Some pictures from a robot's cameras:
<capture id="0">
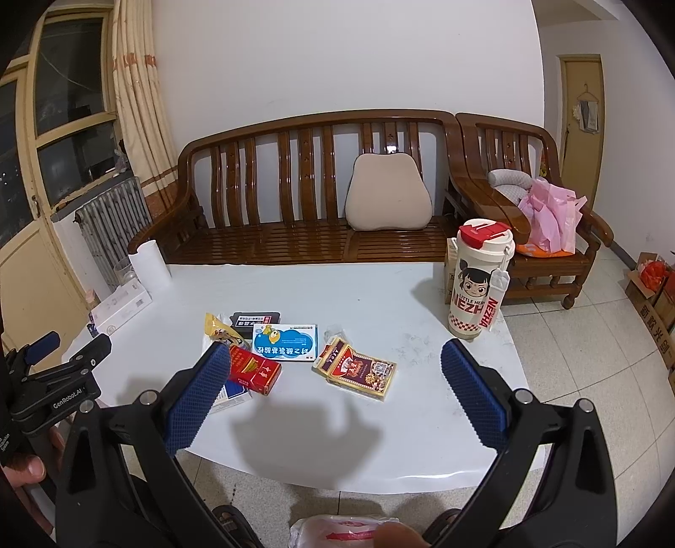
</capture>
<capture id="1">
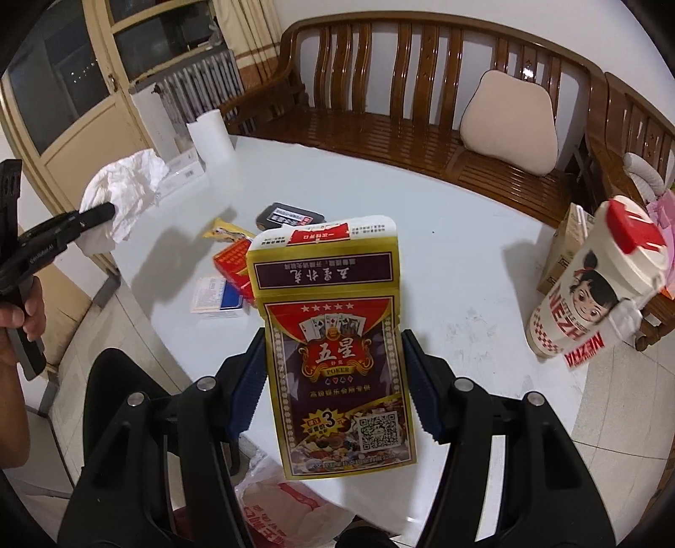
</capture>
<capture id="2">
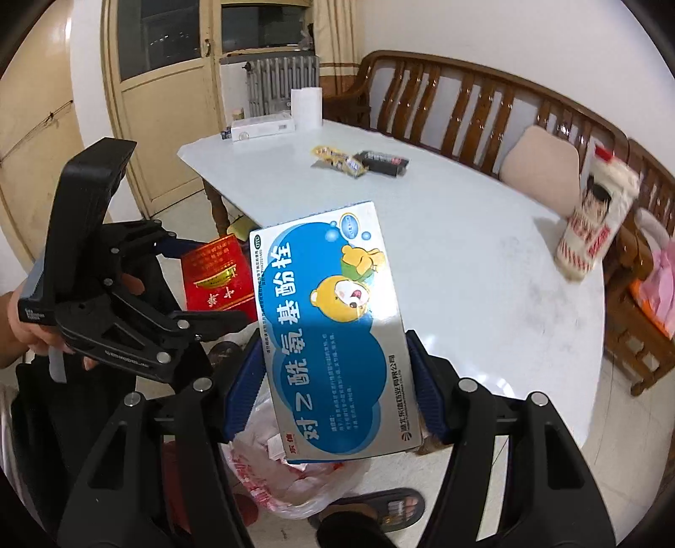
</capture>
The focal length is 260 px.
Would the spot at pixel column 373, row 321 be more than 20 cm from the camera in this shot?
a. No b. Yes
a

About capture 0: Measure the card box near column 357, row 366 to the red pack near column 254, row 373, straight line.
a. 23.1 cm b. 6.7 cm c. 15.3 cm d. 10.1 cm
c

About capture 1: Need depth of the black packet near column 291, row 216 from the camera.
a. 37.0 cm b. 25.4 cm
a

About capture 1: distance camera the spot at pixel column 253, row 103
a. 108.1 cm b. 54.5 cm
a

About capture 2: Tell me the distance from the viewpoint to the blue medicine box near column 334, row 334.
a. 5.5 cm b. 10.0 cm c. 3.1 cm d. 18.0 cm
b

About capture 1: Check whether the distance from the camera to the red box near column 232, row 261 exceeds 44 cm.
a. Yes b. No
b

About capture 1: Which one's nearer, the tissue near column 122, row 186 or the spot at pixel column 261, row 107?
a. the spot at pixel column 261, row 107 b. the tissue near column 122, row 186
b

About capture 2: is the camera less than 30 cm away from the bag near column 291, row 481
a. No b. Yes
a

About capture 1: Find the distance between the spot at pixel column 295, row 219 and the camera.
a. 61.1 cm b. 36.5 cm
b

